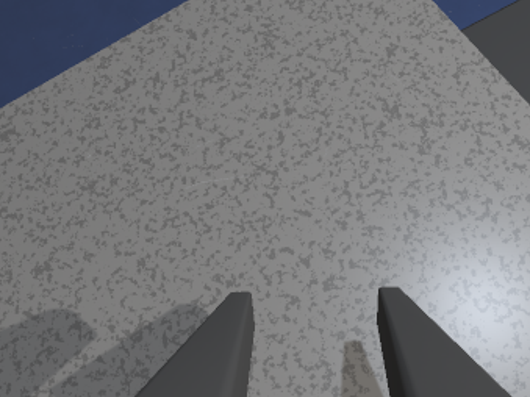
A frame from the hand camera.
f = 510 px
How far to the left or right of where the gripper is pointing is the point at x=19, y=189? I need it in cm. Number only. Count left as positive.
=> 13
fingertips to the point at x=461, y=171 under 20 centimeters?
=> Yes
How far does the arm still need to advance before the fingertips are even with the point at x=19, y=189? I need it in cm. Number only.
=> 10
